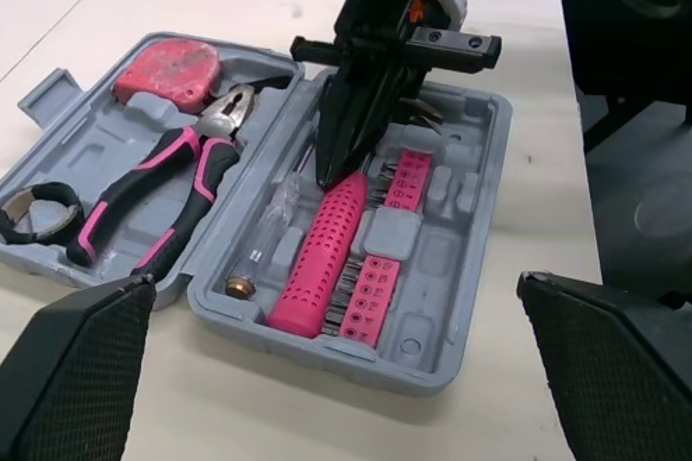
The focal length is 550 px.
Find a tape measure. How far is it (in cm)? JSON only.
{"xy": [169, 66], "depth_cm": 35.4}
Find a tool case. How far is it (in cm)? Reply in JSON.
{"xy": [431, 373], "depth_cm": 22.1}
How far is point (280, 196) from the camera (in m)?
0.284
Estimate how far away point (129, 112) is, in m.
0.336
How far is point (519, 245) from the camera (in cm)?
27.9
